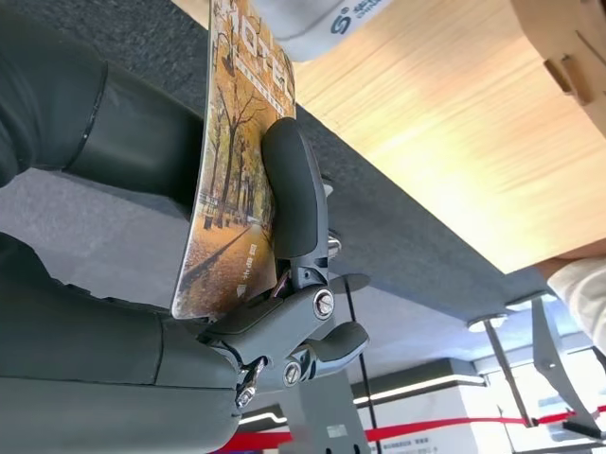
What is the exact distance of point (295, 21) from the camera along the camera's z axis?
0.514ft

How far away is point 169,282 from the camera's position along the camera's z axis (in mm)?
1953

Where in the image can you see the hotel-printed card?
(236, 161)

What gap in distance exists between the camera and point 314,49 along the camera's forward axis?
16.9 cm

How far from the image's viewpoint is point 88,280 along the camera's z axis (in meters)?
1.806

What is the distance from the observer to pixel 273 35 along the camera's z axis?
6.20 inches

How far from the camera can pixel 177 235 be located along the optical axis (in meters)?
1.632
